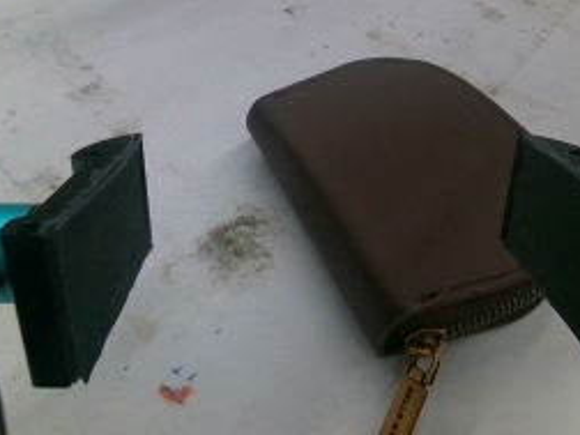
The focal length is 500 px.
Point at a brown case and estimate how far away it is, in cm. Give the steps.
Position in the image: (385, 141)
Opposite edges: (349, 65), (497, 323)
Apparent span = sqrt((497 - 349)**2 + (323 - 65)**2) = 297 px
Physical span ~ 11.0 cm
Distance from the camera = focal length * physical span / apparent span = 500 * 11.0 / 297 = 18.5 cm
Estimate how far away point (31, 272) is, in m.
0.067
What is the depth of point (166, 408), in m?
0.139
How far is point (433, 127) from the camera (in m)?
0.182
